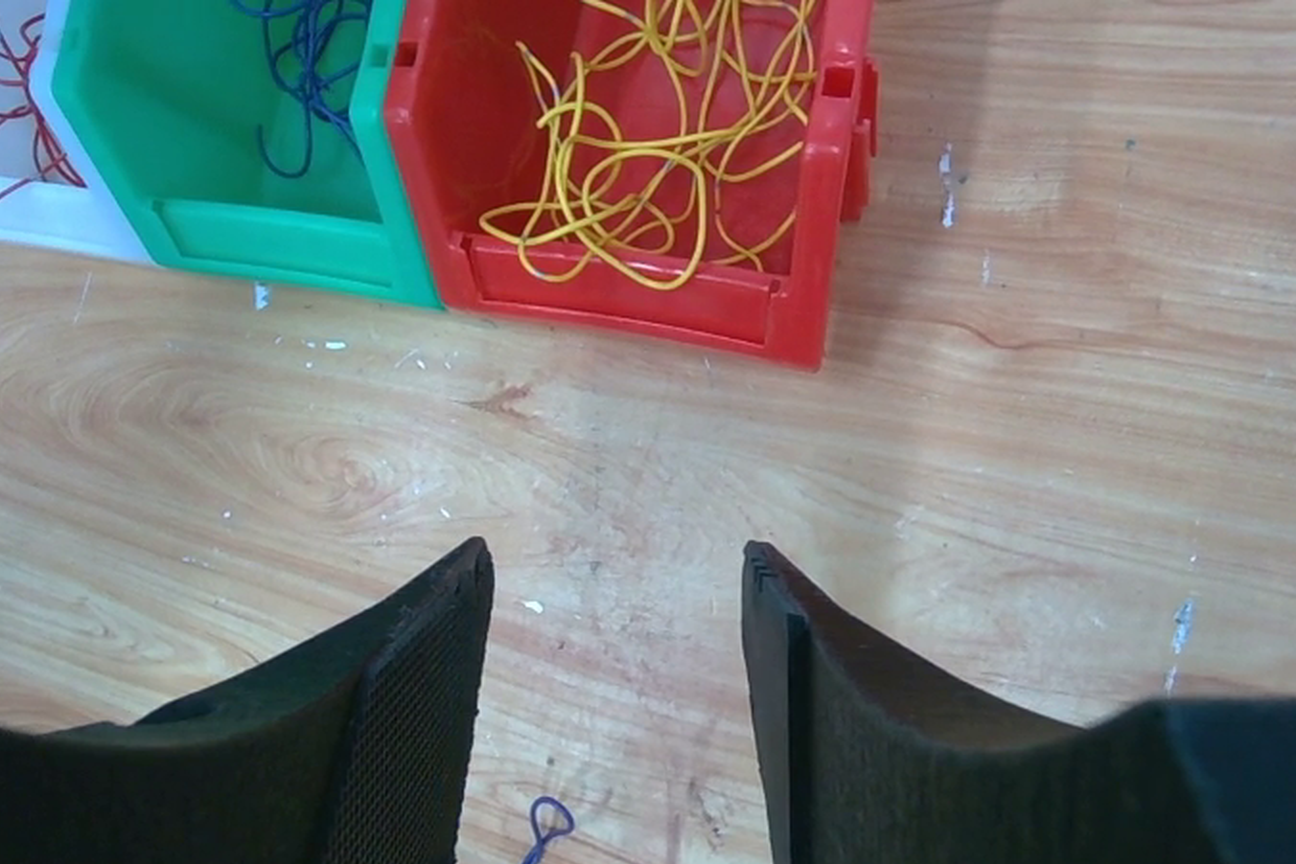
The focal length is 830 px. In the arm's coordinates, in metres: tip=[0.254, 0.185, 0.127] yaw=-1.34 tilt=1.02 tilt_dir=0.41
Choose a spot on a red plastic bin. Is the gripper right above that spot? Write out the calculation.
Red plastic bin: at (459, 106)
Going straight down, the gripper lands at: (739, 561)
Gap right in the picture ≈ -0.065 m
Gap up in the picture ≈ 0.126 m
Picture right, in the arm's axes = (cos(yaw), sin(yaw)) = (cos(-1.34), sin(-1.34)) = (0.229, -0.973)
Picture up, in the arm's axes = (-sin(yaw), cos(yaw)) = (0.973, 0.229)
Move = gap right × picture right + gap up × picture up = -0.065 × (0.229, -0.973) + 0.126 × (0.973, 0.229) = (0.108, 0.092) m
New position = tip + move = (0.254, 0.185) + (0.108, 0.092) = (0.362, 0.277) m
Distance to move = √(0.108² + 0.092²) = 0.142 m
Lined up (within 0.02 m)? 0.142 ≥ 0.02, so no
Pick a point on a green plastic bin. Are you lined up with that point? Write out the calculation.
Green plastic bin: at (165, 87)
Going straight down, the gripper lands at: (739, 561)
Gap right in the picture ≈ -0.183 m
Gap up in the picture ≈ 0.158 m
Picture right, in the arm's axes = (cos(yaw), sin(yaw)) = (cos(-1.34), sin(-1.34)) = (0.229, -0.973)
Picture up, in the arm's axes = (-sin(yaw), cos(yaw)) = (0.973, 0.229)
Move = gap right × picture right + gap up × picture up = -0.183 × (0.229, -0.973) + 0.158 × (0.973, 0.229) = (0.112, 0.214) m
New position = tip + move = (0.254, 0.185) + (0.112, 0.214) = (0.366, 0.399) m
Distance to move = √(0.112² + 0.214²) = 0.242 m
Lined up (within 0.02 m)? 0.242 ≥ 0.02, so no
